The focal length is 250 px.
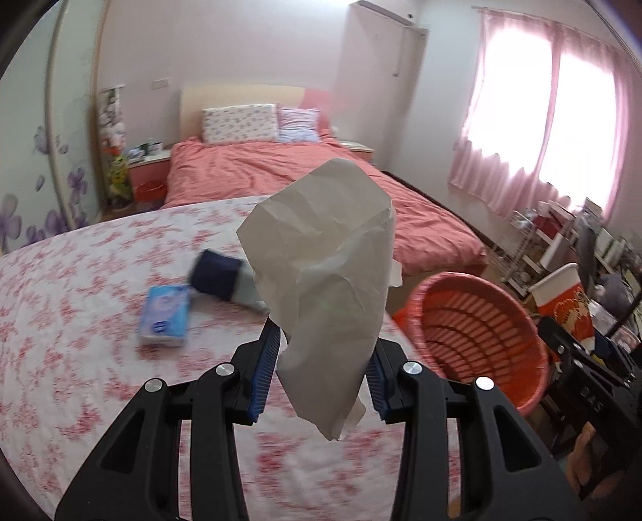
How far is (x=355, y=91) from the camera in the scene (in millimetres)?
2320

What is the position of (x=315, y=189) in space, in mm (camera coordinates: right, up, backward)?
(-2, 30, -99)

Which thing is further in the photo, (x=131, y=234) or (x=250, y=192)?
(x=250, y=192)

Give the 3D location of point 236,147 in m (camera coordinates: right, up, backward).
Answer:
(-0.667, 0.915, -1.760)

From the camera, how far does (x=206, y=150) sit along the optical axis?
1647mm

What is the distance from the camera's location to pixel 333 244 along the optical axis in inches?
3.56

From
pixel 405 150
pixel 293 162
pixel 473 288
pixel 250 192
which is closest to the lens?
pixel 473 288

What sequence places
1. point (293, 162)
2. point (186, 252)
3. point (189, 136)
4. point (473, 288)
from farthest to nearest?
point (189, 136) → point (293, 162) → point (473, 288) → point (186, 252)

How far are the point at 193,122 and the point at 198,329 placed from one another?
2.214 metres

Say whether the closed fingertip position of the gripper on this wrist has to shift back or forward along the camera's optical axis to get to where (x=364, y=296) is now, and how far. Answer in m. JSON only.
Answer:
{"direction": "back", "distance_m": 0.047}

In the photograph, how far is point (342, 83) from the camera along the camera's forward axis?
7.202ft

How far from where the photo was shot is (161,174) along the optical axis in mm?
1638

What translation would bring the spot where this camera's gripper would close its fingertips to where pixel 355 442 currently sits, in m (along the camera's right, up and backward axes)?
(0.030, -0.118, -0.037)

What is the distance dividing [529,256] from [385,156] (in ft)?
7.418

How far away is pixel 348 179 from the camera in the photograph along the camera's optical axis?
0.097m

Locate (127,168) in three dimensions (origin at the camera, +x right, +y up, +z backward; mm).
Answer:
(-1570, 763, -1466)

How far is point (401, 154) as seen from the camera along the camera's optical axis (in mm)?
2942

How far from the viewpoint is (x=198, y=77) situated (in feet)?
5.113

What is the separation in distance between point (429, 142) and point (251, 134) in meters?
2.025

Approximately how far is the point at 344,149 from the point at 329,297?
7.397 feet

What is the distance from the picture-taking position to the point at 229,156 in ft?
5.201

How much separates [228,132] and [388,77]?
206.1 centimetres

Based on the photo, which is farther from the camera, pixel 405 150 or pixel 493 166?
pixel 405 150

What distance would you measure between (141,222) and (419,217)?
1.149 meters

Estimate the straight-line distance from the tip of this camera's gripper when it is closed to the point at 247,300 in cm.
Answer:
15.8

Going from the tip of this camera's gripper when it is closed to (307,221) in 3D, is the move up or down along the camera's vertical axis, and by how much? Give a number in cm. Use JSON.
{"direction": "up", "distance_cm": 5.1}
